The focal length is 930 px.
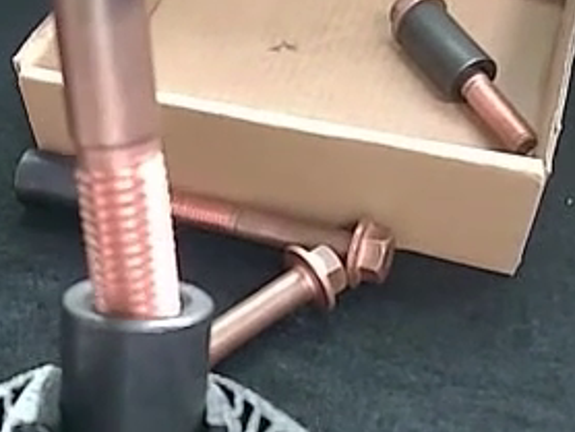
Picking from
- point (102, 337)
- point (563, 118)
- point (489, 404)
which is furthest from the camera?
point (563, 118)

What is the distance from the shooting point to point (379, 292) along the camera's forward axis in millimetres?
272

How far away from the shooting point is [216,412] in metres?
0.122

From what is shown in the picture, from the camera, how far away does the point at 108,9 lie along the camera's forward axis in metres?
0.101

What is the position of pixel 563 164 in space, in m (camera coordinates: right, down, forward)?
(0.088, -0.016, 0.314)

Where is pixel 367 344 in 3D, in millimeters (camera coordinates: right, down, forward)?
(22, 35, 258)

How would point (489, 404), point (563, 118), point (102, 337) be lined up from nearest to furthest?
point (102, 337) → point (489, 404) → point (563, 118)

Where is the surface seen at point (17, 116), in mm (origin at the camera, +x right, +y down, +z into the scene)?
(-96, -36, 327)

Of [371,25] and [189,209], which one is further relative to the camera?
[371,25]

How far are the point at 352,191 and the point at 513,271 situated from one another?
0.052 m

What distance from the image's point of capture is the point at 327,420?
0.239 m

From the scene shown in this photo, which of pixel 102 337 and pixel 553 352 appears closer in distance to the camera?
pixel 102 337

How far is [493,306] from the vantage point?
26.9cm

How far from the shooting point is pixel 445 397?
0.807ft

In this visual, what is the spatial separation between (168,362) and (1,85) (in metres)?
0.254

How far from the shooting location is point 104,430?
11.5 cm

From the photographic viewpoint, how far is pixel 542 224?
0.294 meters

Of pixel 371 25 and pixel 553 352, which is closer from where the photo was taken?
pixel 553 352

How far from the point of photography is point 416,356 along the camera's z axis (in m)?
0.255

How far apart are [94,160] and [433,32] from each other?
0.792 feet

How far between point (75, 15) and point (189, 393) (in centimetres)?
4.9

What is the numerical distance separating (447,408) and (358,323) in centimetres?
3.5

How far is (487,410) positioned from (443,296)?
1.53 inches
